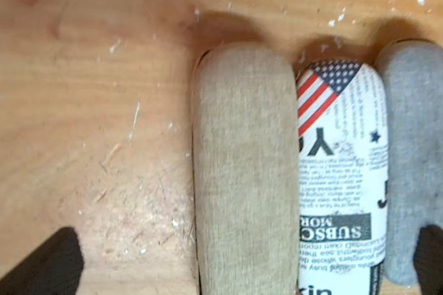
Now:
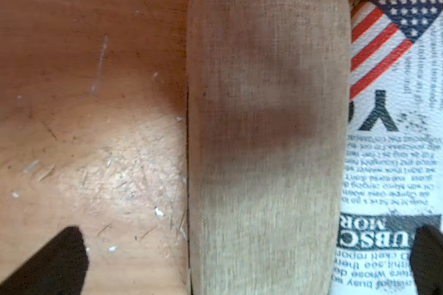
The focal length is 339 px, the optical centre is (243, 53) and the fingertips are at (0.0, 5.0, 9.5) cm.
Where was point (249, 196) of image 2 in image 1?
[234, 202]
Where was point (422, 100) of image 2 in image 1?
[348, 133]
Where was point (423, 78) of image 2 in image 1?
[347, 118]
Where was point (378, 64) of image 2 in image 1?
[316, 110]
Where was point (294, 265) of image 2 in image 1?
[268, 252]
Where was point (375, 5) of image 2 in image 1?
[313, 71]
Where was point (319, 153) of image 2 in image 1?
[278, 171]
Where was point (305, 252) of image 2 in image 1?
[276, 242]
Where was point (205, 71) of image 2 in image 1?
[203, 121]
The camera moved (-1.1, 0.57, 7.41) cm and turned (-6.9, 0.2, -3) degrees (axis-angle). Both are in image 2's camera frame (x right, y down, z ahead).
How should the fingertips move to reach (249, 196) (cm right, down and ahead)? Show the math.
Match in image 1: (234, 202)
Lens distortion: small, but non-square pixels can throw off triangulation
Depth ≈ 12.0 cm
Right of the camera ≈ 0.2 cm
Down from the camera ≈ 4.8 cm
Offset = (right, down, depth) - fingertips = (0.2, 4.8, 12.0) - (0.0, 5.0, 9.5) = (0.2, -0.2, 2.5) cm
Would closing now pinch that exact spot? no
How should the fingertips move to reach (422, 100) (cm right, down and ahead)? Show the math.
Match in image 1: (348, 133)
Lens distortion: small
Corrected for the turn = (348, 133) rotated by (6.9, -0.2, 3) degrees = (341, 96)
Shift in x = 341 - 422 = -81 px
Pixels from centre = 341 - 243 = 98 px
Depth = (focal length * move right - pixels from centre * move ahead) / shift = (339 * (-1.1) - 98 * 7.41) / (-81) = (-372.9 - 726.18) / (-81) = -1099.08 / (-81) = 13.6 cm
Right of the camera = (x - centre x) * depth / focal length = (422 - 243) * 13.6 / 339 = 7.2 cm
Down from the camera = (y - centre y) * depth / focal length = (100 - 53) * 13.6 / 339 = 1.9 cm
Offset = (right, down, depth) - fingertips = (7.2, 1.9, 13.6) - (0.0, 5.0, 9.5) = (7.2, -3.1, 4.1) cm
Would closing now pinch that exact spot? no
